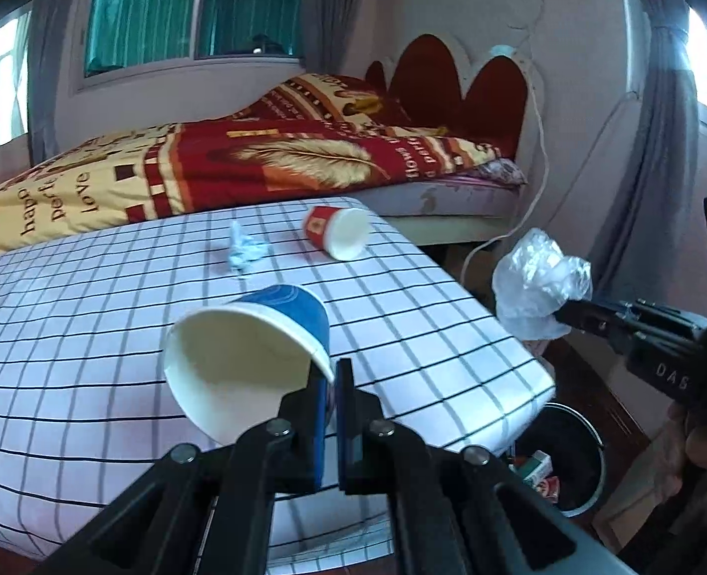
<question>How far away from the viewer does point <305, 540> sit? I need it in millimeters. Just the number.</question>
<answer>149</answer>
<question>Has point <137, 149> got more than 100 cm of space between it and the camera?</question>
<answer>No.</answer>
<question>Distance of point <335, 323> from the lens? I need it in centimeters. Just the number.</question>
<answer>30.3</answer>
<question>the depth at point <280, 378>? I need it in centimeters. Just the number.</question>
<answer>14.1</answer>
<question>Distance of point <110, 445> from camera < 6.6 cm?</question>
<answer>No.</answer>
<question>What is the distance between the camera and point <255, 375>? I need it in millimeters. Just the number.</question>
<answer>137</answer>
